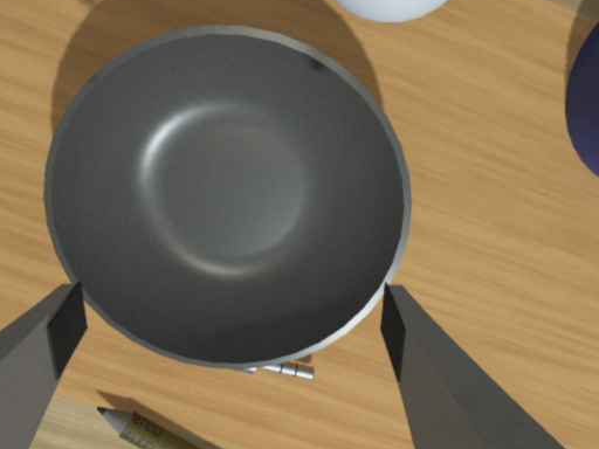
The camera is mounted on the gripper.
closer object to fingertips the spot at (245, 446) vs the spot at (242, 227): spot at (242, 227)
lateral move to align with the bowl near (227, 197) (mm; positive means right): -11
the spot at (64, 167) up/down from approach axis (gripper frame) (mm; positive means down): -11
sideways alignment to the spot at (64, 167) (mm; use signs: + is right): -73
